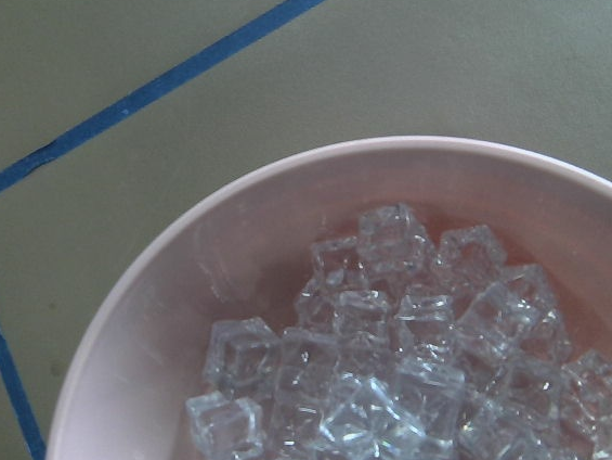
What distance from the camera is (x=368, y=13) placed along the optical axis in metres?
0.234

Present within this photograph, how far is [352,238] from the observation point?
184mm

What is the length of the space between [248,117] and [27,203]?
0.415 ft

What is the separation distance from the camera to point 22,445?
25.9cm

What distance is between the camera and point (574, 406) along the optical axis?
170 mm

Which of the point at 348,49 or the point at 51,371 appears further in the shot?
the point at 51,371

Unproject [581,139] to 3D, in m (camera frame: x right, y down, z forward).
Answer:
(0.119, -0.039, 0.212)

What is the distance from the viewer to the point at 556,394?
170mm

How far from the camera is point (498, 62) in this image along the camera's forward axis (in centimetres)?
22.1

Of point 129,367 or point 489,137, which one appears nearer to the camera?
point 129,367

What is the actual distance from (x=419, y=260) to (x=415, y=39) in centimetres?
11.0

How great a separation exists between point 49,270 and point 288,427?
0.155m

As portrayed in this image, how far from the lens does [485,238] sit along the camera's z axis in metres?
0.174

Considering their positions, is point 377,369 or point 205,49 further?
point 205,49

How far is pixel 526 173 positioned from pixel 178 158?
0.173 m

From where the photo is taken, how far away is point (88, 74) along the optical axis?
0.862 feet

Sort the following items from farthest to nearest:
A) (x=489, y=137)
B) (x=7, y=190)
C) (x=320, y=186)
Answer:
(x=7, y=190) → (x=489, y=137) → (x=320, y=186)

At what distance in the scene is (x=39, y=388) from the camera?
10.18 inches

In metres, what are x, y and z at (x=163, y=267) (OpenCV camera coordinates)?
(-0.042, 0.011, 0.147)

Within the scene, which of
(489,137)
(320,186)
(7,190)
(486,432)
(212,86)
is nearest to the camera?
(320,186)

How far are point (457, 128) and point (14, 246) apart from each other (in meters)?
0.231

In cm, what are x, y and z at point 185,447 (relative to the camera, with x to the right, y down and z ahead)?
(-4.6, 8.3, 19.3)

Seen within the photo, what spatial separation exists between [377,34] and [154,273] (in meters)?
0.156
